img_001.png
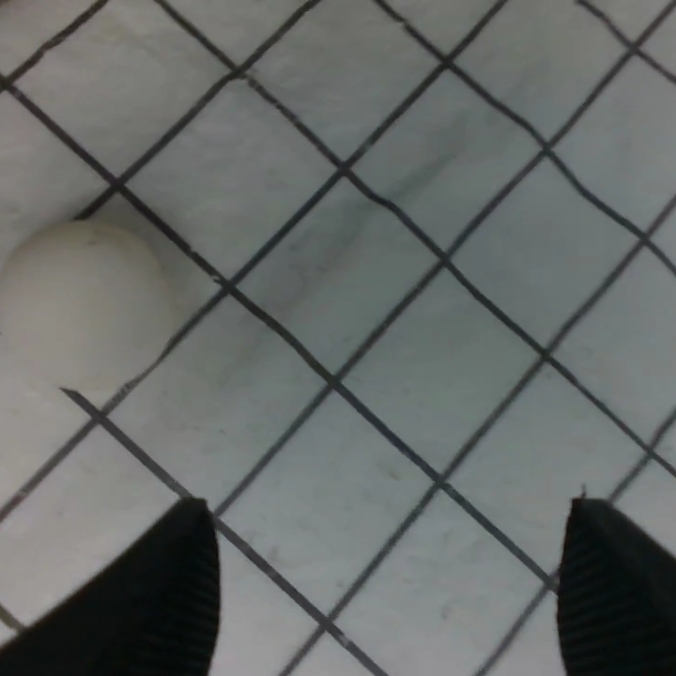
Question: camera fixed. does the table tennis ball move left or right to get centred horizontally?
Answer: Right

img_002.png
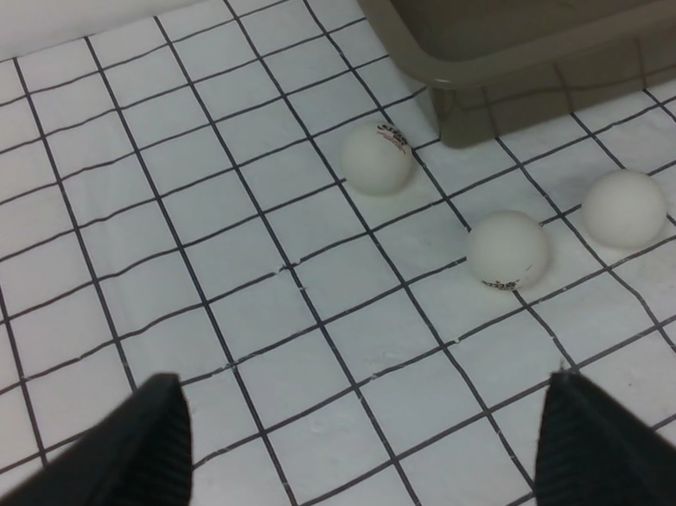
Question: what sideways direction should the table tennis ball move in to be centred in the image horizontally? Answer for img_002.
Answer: Left

